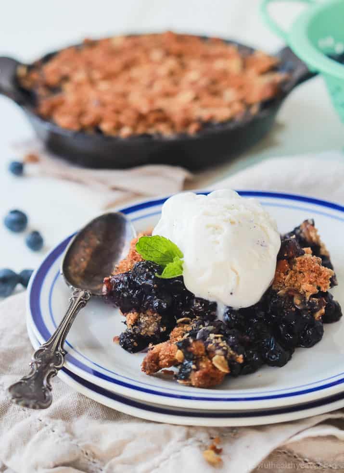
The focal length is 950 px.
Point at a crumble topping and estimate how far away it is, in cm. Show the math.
Pixel: (149, 85)
Opposite edges: (24, 87), (286, 75)
Size in pixels = sqrt((286 - 24)**2 + (87 - 75)**2) = 262 px
Physical size ~ 21.7 cm
Distance = focal length * physical size / size in pixels = 950 * 21.7 / 262 = 78.7 cm
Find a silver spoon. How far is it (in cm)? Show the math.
Pixel: (83, 285)
Opposite edges: (24, 406), (117, 212)
Size in pixels = sqrt((117 - 24)**2 + (406 - 212)**2) = 215 px
Physical size ~ 12.3 cm
Distance = focal length * physical size / size in pixels = 950 * 12.3 / 215 = 54.3 cm
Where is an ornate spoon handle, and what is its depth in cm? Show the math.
Pixel: (47, 361)
Opposite edges: (24, 406), (83, 291)
Size in pixels = sqrt((83 - 24)**2 + (406 - 291)**2) = 129 px
Physical size ~ 6.3 cm
Distance = focal length * physical size / size in pixels = 950 * 6.3 / 129 = 46.4 cm
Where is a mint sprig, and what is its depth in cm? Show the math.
Pixel: (161, 255)
Opposite edges: (140, 237), (182, 272)
Size in pixels = sqrt((182 - 140)**2 + (272 - 237)**2) = 55 px
Physical size ~ 2.8 cm
Distance = focal length * physical size / size in pixels = 950 * 2.8 / 55 = 48.4 cm
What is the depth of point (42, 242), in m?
0.645
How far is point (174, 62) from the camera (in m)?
0.821
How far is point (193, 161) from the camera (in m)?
0.708
